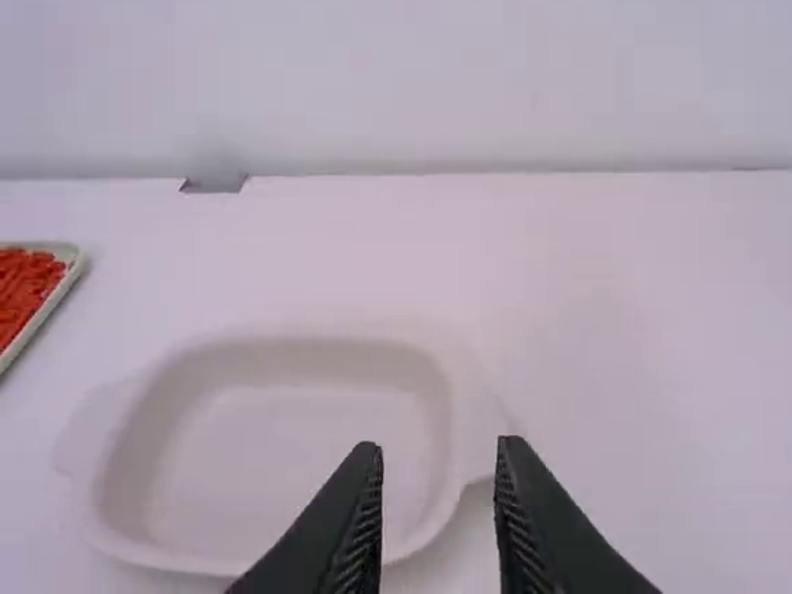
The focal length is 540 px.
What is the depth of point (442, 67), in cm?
51.2
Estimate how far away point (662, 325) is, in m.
0.393
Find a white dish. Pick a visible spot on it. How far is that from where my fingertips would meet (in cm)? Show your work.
Where the fingertips would meet: at (443, 468), depth ≈ 9.5 cm
White dish: at (260, 353), depth ≈ 34.0 cm
Forward = object depth − fingertip depth = 34.0 − 9.5 = 24.5 cm
Right of the fingertips ≈ -11.4 cm
Down from the fingertips ≈ 1.7 cm
Straight-line distance = √(forward² + right² + down²) = √(24.5² + (-11.4)² + 1.7²) = 27.1 cm
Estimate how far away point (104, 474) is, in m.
0.275
